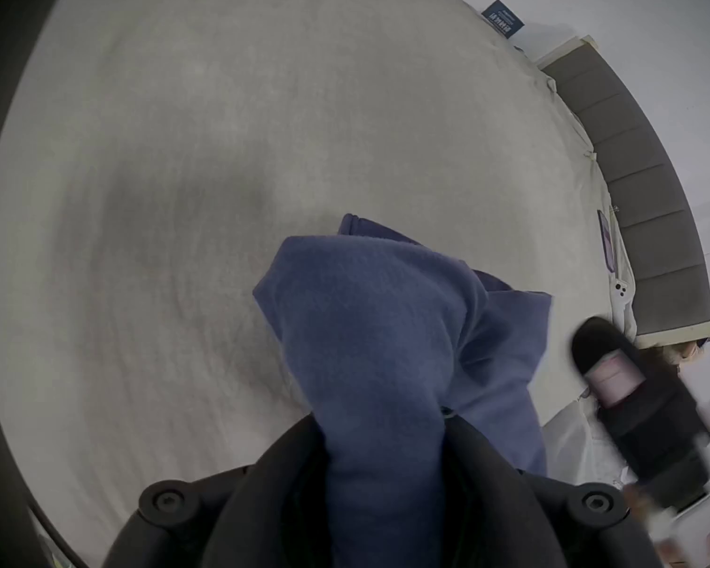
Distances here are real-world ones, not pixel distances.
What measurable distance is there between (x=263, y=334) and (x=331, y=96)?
0.531 feet

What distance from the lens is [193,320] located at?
103 mm

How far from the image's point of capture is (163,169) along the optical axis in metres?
0.103

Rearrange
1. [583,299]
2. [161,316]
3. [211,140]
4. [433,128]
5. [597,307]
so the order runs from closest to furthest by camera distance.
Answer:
[161,316] → [211,140] → [433,128] → [583,299] → [597,307]

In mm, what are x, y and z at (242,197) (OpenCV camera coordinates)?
(-56, -42, 122)

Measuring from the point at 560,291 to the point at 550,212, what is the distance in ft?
0.398

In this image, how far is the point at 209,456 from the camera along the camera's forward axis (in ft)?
0.308

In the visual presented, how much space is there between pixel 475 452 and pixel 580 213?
1.841 feet

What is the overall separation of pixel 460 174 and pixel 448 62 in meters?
0.205

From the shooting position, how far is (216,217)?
114mm

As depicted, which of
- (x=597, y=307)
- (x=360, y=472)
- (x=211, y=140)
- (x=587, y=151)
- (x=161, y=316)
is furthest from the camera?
(x=587, y=151)

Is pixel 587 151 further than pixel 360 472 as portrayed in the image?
Yes

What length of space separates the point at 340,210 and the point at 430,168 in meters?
0.097

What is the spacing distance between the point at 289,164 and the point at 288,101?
50 millimetres

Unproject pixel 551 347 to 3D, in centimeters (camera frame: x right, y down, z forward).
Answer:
(22.7, 7.6, 24.8)

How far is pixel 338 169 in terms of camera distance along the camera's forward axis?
0.501 feet

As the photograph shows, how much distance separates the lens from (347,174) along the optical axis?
6.10 inches

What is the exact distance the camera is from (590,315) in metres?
0.339

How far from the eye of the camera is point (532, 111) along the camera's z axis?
1.266ft

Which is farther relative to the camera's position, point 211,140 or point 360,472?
point 211,140

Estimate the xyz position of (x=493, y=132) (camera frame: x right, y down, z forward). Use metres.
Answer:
(0.167, -0.190, 0.266)

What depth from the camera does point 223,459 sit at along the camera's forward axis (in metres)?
0.097

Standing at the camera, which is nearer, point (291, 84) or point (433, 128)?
point (291, 84)
